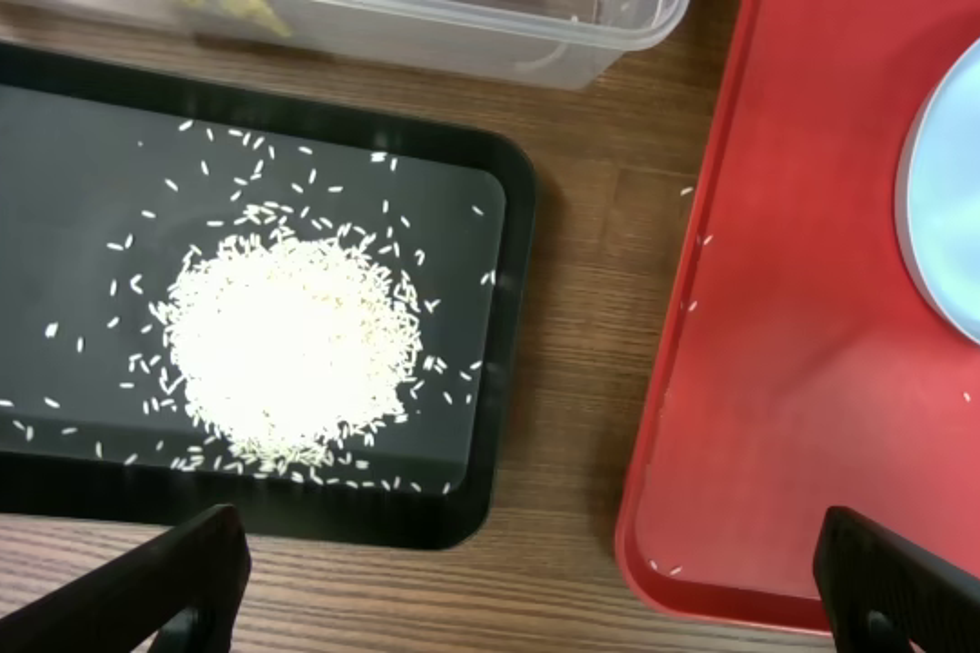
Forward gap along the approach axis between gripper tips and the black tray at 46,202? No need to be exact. Approximately 7 in
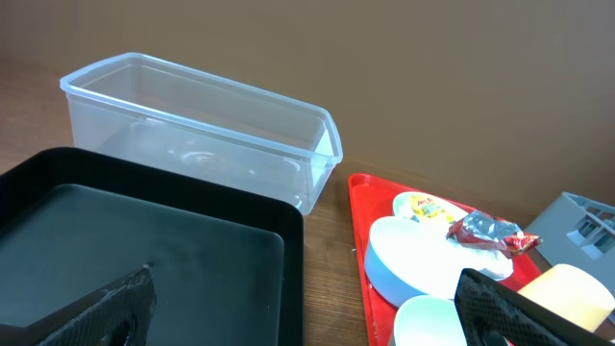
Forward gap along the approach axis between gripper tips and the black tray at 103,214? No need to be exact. Approximately 7 in
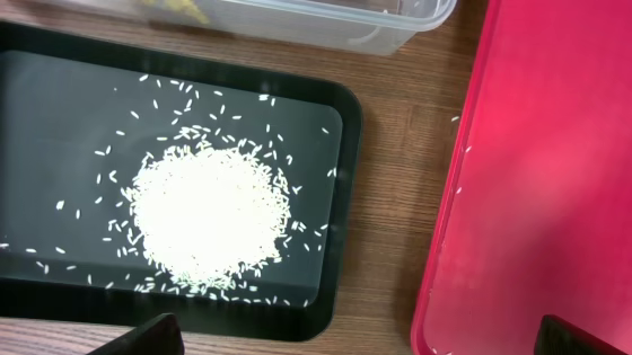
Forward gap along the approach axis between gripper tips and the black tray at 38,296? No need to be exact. Approximately 5 in
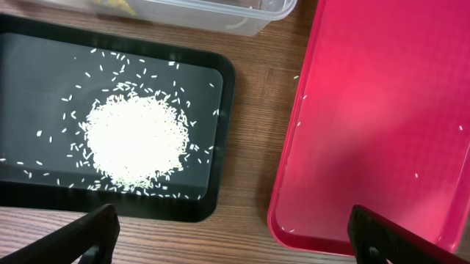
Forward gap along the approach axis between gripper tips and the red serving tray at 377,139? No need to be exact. Approximately 9 in
